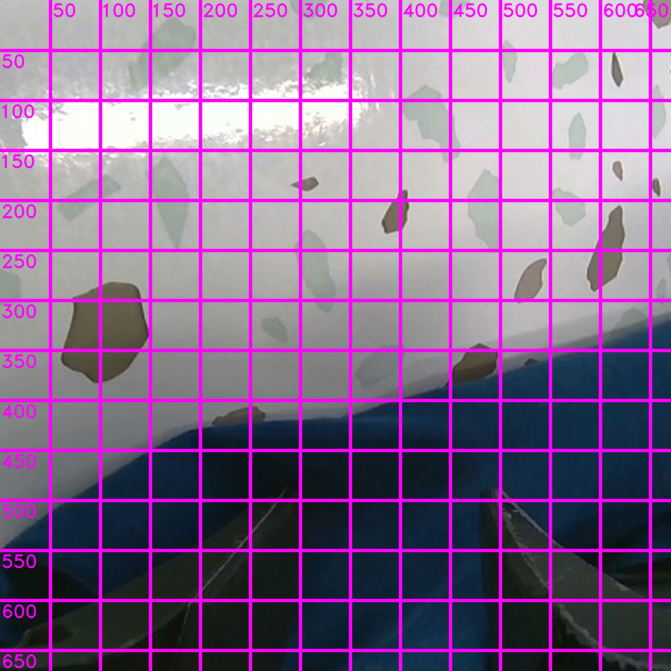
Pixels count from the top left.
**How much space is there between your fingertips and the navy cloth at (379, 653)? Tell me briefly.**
Approximately 0.05 m.

